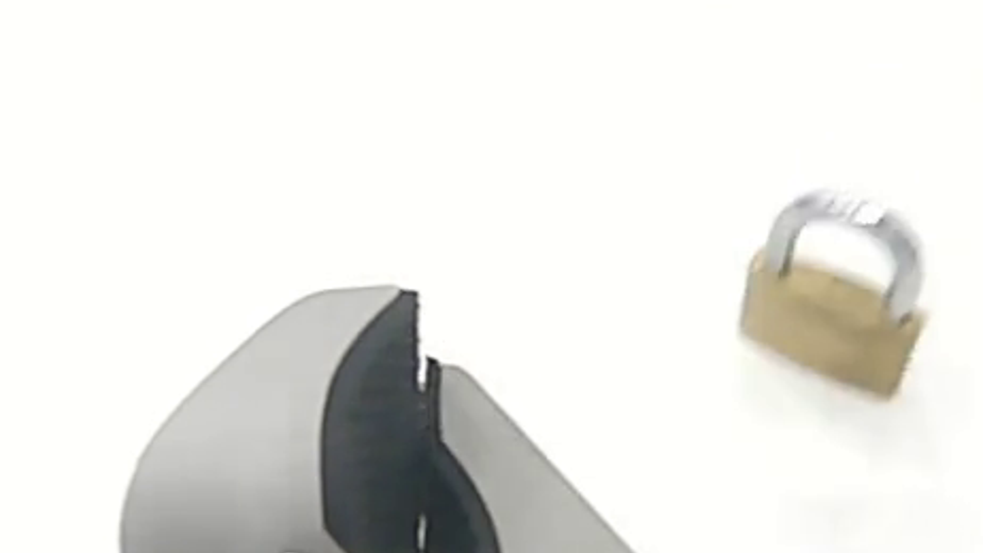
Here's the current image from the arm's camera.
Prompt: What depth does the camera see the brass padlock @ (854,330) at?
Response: 25.4cm

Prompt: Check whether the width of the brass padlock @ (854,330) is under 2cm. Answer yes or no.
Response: No

